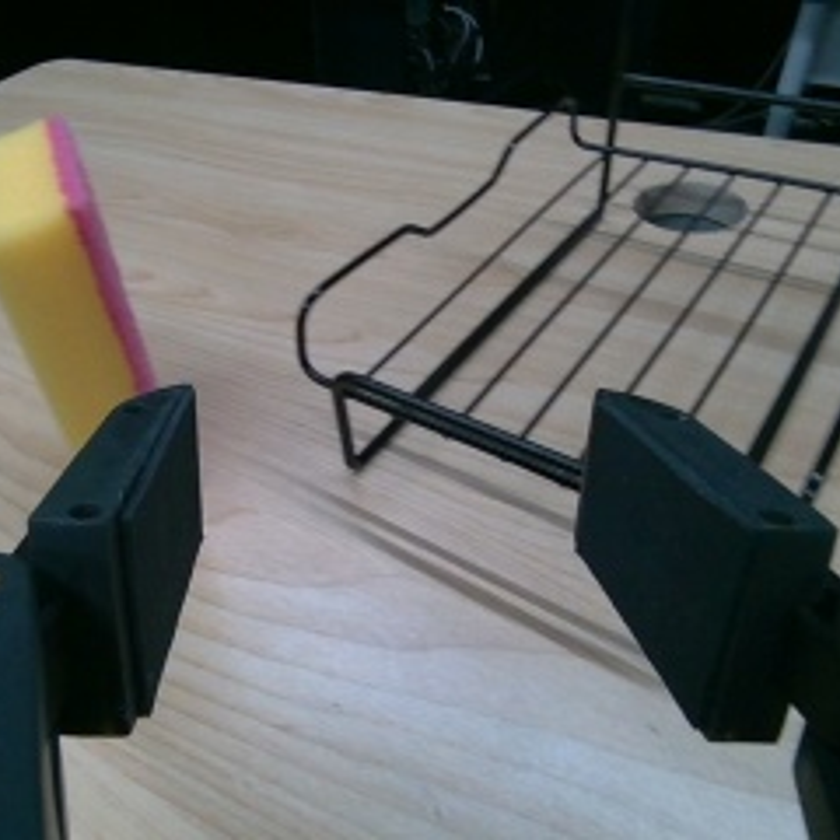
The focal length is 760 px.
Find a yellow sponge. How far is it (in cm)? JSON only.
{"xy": [43, 246], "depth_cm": 18.3}
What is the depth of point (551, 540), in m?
0.23
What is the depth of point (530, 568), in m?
0.22
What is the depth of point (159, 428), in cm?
9.1
